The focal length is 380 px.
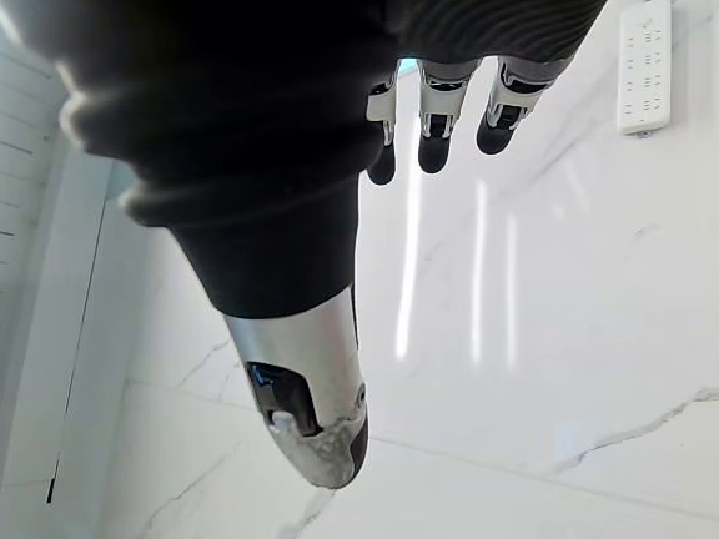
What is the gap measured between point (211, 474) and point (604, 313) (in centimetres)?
108.8

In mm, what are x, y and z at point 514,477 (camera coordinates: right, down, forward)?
(262, 350, 616)

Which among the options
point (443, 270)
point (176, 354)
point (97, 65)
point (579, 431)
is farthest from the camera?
point (176, 354)

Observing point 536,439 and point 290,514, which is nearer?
point 536,439

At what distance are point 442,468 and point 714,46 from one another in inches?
32.72

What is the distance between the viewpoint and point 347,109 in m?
0.061

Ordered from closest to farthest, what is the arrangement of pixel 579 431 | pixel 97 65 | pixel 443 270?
pixel 97 65, pixel 579 431, pixel 443 270

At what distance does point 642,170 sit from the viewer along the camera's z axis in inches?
24.80

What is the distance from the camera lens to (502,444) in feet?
2.105

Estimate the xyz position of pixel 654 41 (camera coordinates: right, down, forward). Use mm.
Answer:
(504, -389, 672)

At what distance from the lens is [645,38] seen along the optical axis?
2.237 feet

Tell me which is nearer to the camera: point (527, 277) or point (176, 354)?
point (527, 277)

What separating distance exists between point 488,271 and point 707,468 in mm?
423

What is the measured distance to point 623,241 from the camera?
0.619 metres

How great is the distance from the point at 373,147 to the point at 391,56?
1.4cm

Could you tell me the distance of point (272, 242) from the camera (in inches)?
2.48

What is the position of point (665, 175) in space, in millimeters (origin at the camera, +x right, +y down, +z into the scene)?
(481, -147, 609)

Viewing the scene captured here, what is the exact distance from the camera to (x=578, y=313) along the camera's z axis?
62.8 centimetres

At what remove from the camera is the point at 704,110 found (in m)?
0.600

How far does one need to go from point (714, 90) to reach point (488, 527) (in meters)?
0.788

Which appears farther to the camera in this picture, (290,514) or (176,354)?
(176,354)

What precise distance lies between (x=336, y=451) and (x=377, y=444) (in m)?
0.786

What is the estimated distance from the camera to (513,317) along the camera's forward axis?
69.0 centimetres
